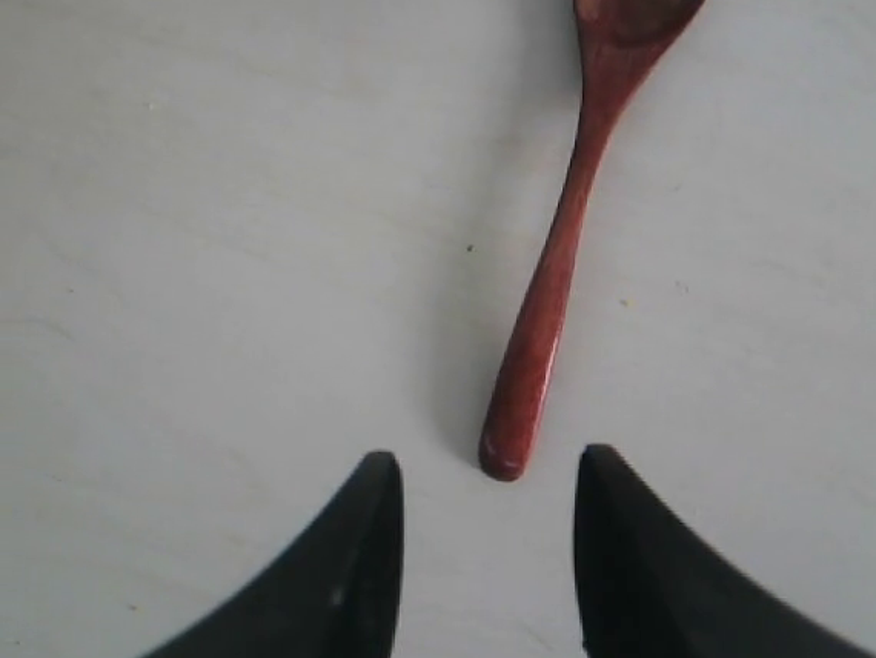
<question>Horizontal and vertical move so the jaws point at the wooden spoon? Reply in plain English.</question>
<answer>1.7 inches to the right and 2.9 inches up in the gripper's frame.</answer>
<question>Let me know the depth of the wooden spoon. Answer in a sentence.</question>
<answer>It's roughly 8.6 inches from the lens.</answer>
